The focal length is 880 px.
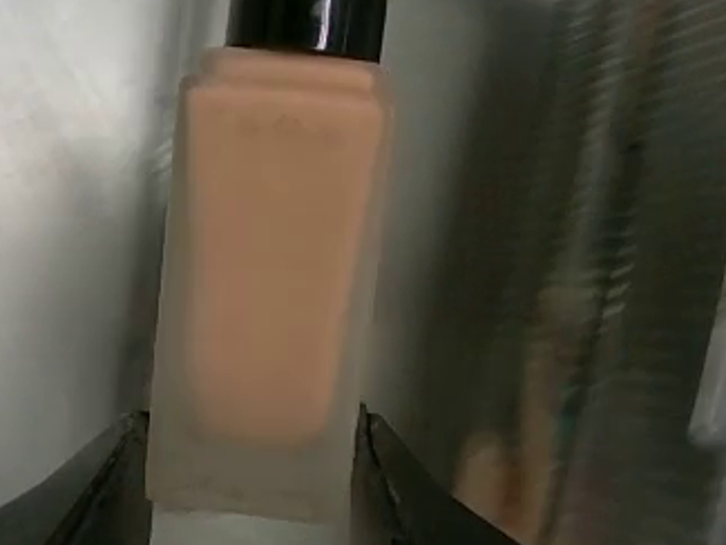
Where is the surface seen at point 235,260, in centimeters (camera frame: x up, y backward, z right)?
(0.2, -12.1, -1.8)

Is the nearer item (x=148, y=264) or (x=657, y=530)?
(x=657, y=530)

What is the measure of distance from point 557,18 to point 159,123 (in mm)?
160

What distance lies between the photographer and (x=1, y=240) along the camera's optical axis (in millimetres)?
265

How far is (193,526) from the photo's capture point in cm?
28.7

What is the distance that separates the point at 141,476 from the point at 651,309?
0.412 ft

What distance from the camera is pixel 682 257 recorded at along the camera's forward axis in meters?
0.200

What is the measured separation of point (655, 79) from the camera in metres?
0.231

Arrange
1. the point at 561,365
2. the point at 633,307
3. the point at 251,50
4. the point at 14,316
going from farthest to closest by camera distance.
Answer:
the point at 14,316 > the point at 561,365 > the point at 633,307 > the point at 251,50

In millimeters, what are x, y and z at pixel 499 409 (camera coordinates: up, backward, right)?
(-40, -257, 39)

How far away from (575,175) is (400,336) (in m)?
0.095

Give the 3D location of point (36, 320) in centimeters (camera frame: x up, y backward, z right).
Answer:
(-1.5, -26.8, -10.3)

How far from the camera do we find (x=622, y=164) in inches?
9.16

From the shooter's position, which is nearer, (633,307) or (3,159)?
(633,307)

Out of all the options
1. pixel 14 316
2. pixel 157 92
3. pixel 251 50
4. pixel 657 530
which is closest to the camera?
pixel 251 50

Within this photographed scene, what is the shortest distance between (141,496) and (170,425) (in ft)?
0.047

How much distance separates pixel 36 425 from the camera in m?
0.267

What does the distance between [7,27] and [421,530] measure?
0.234m

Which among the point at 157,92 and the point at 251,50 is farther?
the point at 157,92

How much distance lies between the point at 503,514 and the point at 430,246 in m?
0.115

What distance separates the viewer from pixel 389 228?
318mm

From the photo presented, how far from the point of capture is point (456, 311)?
12.86 inches

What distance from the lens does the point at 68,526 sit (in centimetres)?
9.1
